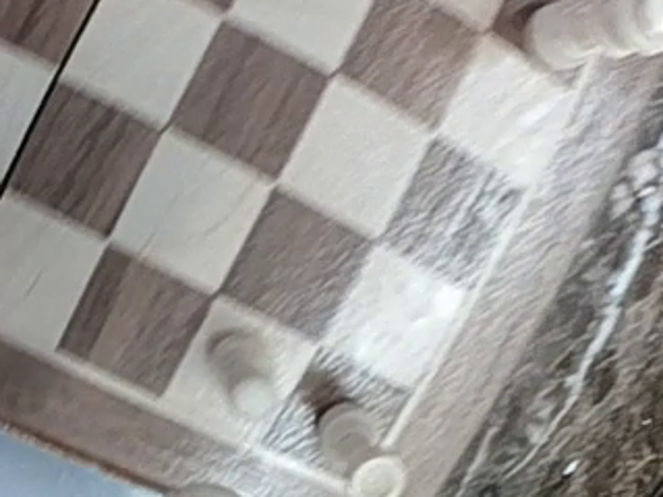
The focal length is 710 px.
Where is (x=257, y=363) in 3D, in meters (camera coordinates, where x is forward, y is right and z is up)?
(0.177, -0.018, -0.029)

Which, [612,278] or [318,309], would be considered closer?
[318,309]

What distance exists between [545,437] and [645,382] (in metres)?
0.04

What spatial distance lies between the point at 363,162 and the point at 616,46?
0.07 m

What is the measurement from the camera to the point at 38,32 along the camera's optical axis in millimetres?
153

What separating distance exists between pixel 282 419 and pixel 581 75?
0.403ft

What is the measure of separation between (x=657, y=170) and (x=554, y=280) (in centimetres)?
6.7

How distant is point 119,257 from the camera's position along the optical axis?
16.6 centimetres

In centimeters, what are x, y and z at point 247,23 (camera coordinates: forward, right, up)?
(16.4, -1.9, 5.4)

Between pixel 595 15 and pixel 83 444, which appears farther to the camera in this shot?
pixel 83 444

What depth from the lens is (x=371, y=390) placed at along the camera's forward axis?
18.6 centimetres

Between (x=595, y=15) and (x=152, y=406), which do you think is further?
(x=152, y=406)

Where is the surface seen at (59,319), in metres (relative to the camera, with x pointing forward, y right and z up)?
(0.165, -0.067, -0.017)

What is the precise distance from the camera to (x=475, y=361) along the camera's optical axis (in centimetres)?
19.1

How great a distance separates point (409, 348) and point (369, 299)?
0.02m

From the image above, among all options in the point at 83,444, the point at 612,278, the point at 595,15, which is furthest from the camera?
the point at 612,278

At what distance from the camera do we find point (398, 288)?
0.600 ft

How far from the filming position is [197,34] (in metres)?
0.16

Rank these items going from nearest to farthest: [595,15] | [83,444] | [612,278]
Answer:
[595,15], [83,444], [612,278]

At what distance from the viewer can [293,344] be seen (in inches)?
7.04

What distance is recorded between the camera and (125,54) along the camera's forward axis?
159 mm

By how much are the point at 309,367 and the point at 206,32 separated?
0.09 metres

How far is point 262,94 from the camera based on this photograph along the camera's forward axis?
0.17 meters
